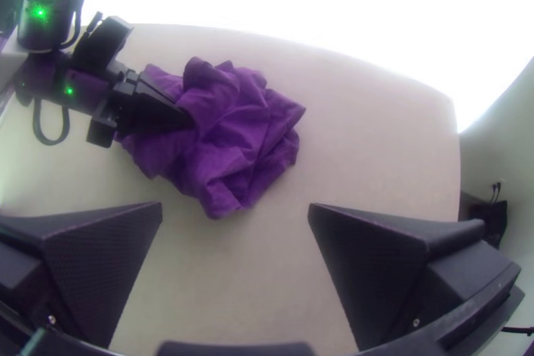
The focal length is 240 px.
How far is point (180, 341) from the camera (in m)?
0.248
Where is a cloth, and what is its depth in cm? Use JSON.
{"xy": [223, 159], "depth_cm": 27.5}
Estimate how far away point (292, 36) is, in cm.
48.1
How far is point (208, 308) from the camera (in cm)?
26.8
